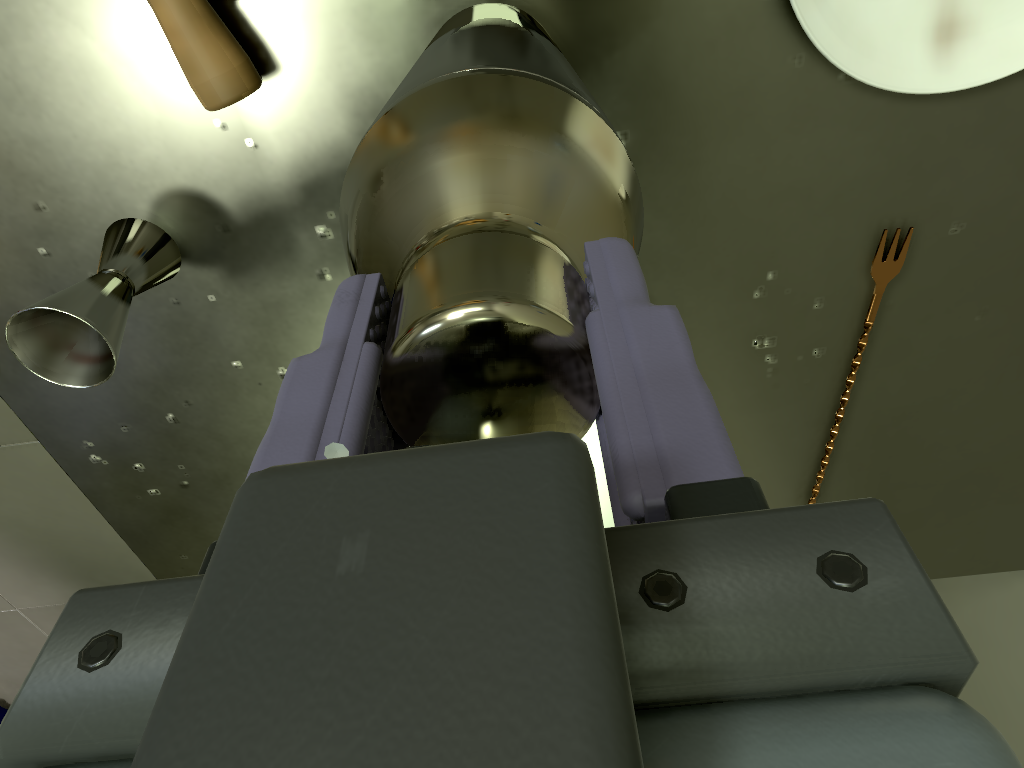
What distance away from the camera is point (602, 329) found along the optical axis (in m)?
0.12

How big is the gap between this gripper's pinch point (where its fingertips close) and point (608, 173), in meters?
0.04

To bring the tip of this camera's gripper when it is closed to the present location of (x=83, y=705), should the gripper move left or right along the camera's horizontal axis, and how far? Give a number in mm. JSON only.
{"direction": "left", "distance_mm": 39}

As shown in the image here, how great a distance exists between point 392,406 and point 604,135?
0.292 ft

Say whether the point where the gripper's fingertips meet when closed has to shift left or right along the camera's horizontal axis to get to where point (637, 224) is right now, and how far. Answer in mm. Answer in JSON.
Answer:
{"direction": "right", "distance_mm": 38}

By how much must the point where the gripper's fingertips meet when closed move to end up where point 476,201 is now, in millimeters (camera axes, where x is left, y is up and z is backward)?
(3, 22, 11)

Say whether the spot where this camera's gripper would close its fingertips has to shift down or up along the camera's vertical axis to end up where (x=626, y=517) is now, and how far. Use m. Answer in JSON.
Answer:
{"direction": "down", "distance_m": 0.041}

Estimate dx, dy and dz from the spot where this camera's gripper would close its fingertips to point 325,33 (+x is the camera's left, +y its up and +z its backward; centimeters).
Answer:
(7.7, 13.5, -13.2)

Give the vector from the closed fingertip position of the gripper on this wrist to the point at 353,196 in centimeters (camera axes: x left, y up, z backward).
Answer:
(3.5, 2.9, -0.9)

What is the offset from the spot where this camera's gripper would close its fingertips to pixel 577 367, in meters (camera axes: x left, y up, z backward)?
(-0.017, -0.015, 0.032)

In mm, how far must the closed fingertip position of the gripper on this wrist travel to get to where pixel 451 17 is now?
188

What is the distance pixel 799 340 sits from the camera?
0.40 metres

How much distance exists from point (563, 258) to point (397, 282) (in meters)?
0.04

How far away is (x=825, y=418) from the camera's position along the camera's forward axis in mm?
445

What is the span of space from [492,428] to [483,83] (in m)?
0.09

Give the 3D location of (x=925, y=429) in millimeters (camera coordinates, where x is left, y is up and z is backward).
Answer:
(-284, -31, -454)

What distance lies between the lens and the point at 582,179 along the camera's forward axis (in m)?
0.15

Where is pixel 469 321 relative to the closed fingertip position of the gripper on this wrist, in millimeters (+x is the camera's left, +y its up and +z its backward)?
(3, -7, 39)

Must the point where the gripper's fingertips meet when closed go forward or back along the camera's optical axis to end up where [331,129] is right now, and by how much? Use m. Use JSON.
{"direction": "forward", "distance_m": 0.159}

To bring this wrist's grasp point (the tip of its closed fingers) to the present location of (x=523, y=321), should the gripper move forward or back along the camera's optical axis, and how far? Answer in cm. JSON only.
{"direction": "back", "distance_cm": 3.8}
